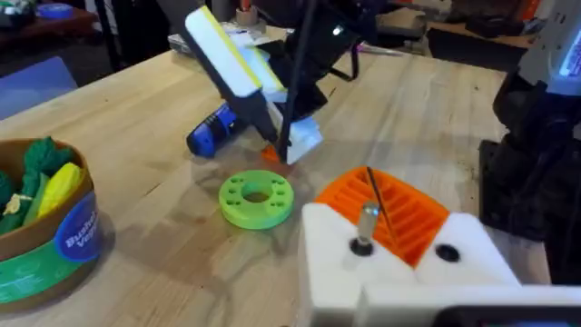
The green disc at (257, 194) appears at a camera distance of 41.3 cm.
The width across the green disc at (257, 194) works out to 8.5 cm.
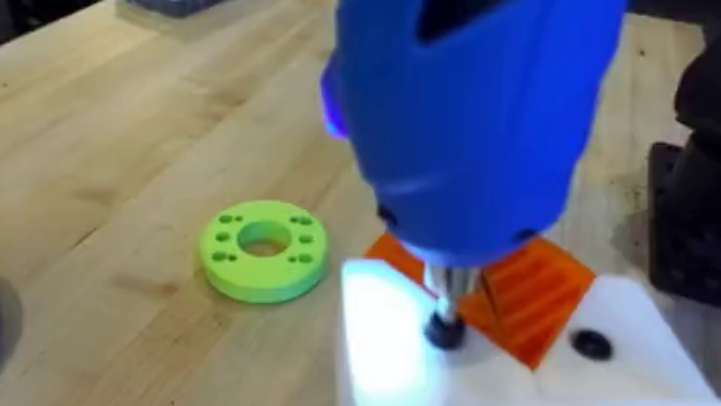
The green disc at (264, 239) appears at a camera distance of 41.4 cm.
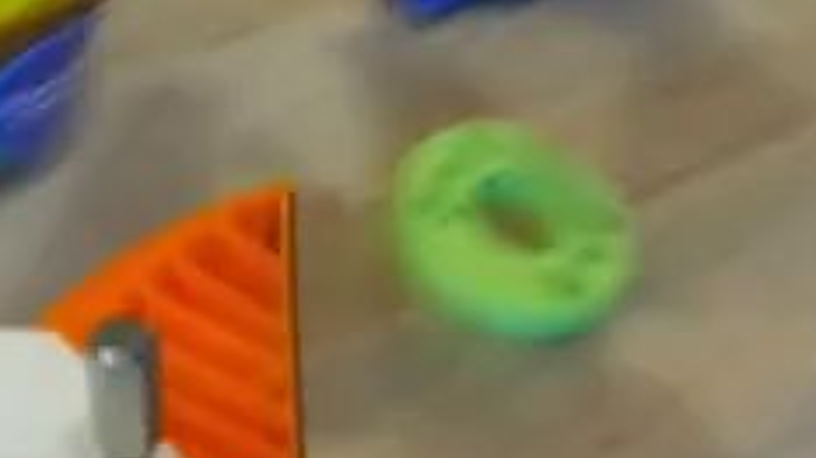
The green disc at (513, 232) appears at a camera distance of 48.2 cm.
